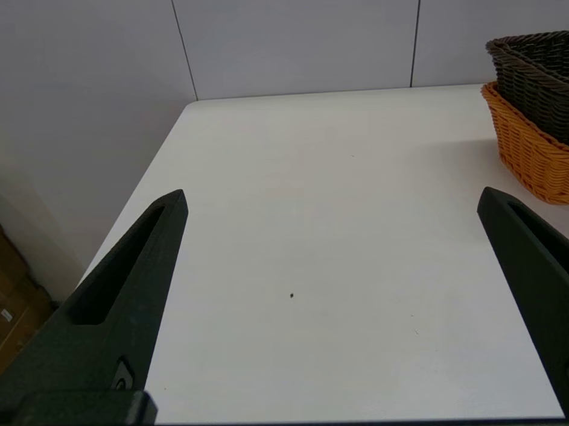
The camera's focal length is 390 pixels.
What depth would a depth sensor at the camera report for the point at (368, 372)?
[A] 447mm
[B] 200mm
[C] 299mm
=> [C] 299mm
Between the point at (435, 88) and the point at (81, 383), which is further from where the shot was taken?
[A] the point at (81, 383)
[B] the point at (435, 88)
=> [B] the point at (435, 88)
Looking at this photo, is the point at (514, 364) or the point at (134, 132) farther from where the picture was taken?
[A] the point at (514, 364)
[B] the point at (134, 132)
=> [B] the point at (134, 132)
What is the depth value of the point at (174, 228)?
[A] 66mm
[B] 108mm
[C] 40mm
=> [B] 108mm
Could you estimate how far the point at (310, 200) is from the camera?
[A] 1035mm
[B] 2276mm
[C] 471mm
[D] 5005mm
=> [C] 471mm
